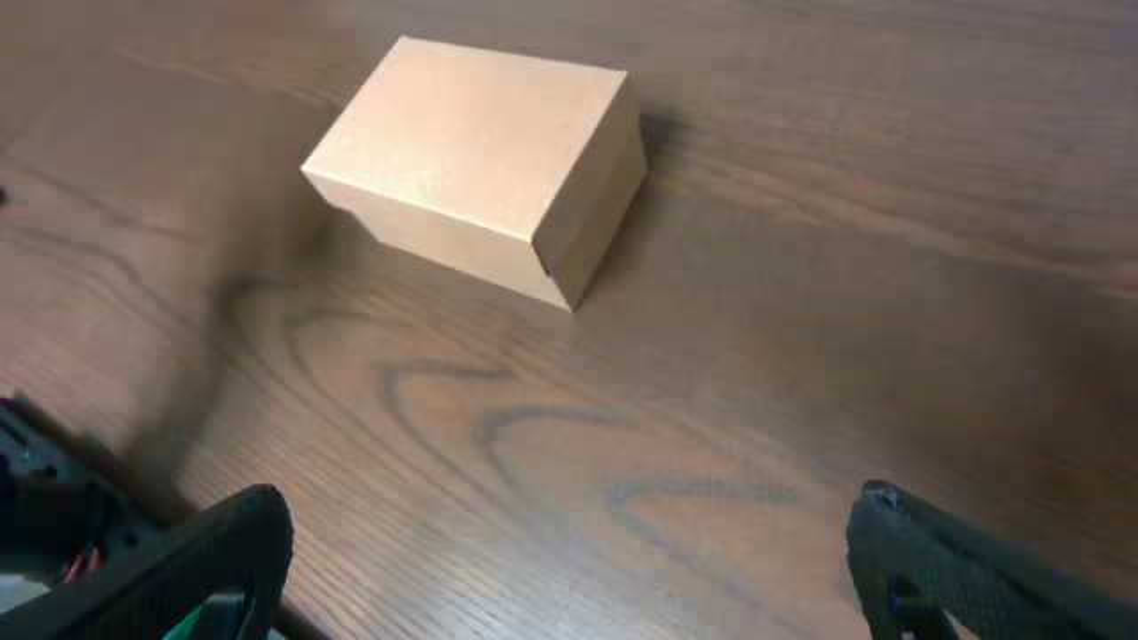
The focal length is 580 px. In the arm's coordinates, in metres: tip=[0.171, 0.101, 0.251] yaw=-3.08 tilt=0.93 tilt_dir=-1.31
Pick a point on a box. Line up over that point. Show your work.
Box: at (475, 157)
Spot straight below the gripper: (689, 590)
Error right in the image ≈ -0.100 m
Error up in the image ≈ 0.243 m
Image right, in the arm's axes = (cos(yaw), sin(yaw)) = (cos(-3.08), sin(-3.08)) = (-0.998, -0.062)
Image up, in the arm's axes = (-sin(yaw), cos(yaw)) = (0.062, -0.998)
Move = error right * image right + error up * image up = -0.100 * (-0.998, -0.062) + 0.243 * (0.062, -0.998) = (0.115, -0.236) m
Target = tip + move = (0.171, 0.101) + (0.115, -0.236) = (0.286, -0.135) m
Distance to move = sqrt(0.115^2 + (-0.236)^2) = 0.263 m
Lined up already (within 0.02 m)? 0.263 >= 0.02, so no
